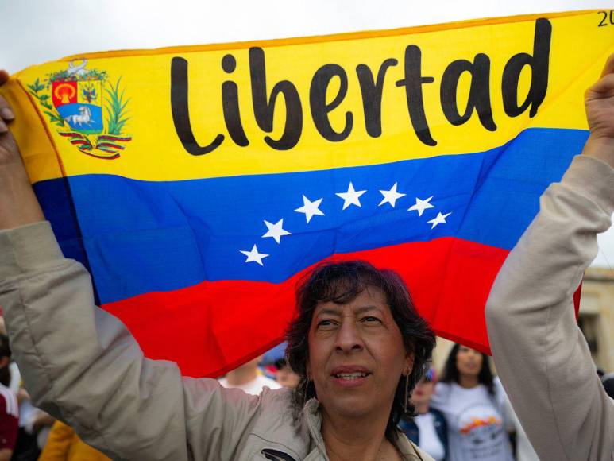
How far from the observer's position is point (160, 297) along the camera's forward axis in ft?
7.55

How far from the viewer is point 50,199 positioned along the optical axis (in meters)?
2.17

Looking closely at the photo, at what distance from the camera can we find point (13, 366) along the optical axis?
175 inches

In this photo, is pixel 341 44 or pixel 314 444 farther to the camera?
pixel 341 44

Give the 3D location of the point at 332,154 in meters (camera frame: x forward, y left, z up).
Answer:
(2.43, -0.10, 0.30)

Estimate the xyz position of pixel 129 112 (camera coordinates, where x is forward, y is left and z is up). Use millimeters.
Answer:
(2324, 670, 444)

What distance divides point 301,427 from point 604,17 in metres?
1.87

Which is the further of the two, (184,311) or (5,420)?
(5,420)

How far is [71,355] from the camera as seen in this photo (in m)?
1.69

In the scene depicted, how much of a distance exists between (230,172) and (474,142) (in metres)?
0.96

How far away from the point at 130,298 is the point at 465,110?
1474 mm

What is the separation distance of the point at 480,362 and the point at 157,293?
2752mm

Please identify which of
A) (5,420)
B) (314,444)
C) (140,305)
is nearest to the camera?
(314,444)

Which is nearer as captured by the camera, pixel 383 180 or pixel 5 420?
pixel 383 180

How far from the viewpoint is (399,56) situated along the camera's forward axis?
2451 mm

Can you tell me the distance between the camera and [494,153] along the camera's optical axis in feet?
7.86

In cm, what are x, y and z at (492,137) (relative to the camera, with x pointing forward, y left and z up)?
(240, -72, 36)

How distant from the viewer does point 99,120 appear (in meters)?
2.28

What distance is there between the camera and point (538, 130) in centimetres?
235

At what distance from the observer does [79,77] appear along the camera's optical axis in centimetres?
229

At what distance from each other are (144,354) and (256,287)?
1.58 ft

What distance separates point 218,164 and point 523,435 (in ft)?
9.40

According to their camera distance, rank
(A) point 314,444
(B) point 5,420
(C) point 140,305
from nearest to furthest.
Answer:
(A) point 314,444, (C) point 140,305, (B) point 5,420
